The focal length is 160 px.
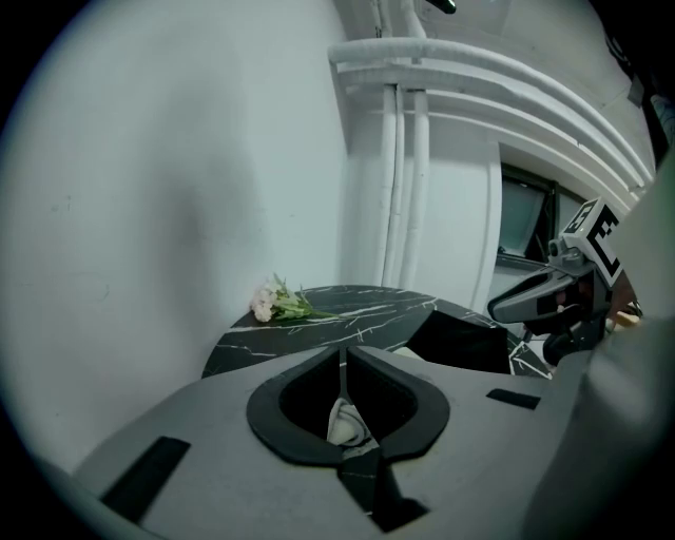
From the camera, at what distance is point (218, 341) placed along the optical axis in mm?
274

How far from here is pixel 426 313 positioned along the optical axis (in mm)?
473

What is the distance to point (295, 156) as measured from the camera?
1.582ft

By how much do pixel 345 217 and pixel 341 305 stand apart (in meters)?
0.711

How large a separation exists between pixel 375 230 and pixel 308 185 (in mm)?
441

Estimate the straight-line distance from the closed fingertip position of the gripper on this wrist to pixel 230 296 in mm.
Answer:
350

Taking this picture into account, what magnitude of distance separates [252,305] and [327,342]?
0.749ft

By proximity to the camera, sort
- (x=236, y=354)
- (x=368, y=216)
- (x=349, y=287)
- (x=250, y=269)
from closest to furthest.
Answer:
(x=236, y=354) < (x=250, y=269) < (x=349, y=287) < (x=368, y=216)

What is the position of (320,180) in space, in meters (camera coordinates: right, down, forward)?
(-0.091, -0.414, 0.677)

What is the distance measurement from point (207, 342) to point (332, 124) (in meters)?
1.054

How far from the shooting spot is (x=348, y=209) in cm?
102.9

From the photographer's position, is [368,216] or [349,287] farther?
[368,216]

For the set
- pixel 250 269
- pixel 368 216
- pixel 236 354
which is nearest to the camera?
pixel 236 354

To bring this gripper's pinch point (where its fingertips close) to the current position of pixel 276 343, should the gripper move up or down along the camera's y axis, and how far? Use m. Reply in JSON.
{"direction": "down", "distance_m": 0.100}

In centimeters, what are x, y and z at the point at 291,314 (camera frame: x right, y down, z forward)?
(-12.6, 11.7, 39.9)

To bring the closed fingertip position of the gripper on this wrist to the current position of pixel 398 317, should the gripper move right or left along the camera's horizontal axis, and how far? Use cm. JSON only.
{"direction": "right", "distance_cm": 16.5}

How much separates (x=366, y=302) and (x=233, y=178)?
52.8cm

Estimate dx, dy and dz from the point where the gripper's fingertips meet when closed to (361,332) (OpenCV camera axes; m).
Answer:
(0.044, 0.099, 0.259)

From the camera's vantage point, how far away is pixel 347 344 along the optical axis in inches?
12.66

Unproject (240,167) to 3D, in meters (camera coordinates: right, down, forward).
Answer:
(-0.232, -0.242, 0.300)

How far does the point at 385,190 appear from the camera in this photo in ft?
2.559

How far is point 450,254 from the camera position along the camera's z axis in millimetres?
900

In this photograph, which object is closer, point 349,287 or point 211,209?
point 211,209

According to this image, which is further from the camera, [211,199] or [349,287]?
[349,287]

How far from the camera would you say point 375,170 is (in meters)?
0.933

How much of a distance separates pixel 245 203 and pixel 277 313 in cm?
29.3

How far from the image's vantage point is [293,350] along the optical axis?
0.949ft
